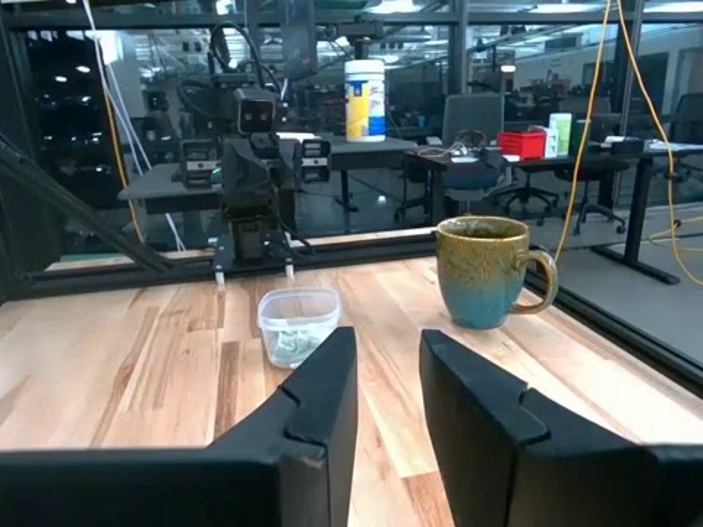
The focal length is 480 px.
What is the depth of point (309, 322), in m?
0.454
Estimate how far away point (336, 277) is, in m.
0.728
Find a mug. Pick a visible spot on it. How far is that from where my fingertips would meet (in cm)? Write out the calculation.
Where the fingertips would meet: at (394, 346), depth ~ 10.9 cm
Mug: at (482, 242), depth ~ 48.9 cm
Forward = object depth - fingertip depth = 48.9 - 10.9 = 38.0 cm
Right of the fingertips ~ 12.7 cm
Down from the fingertips ~ -4.2 cm
Distance = sqrt(forward**2 + right**2 + down**2) = sqrt(38.0**2 + 12.7**2 + (-4.2)**2) = 40.3 cm
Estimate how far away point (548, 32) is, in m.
3.647
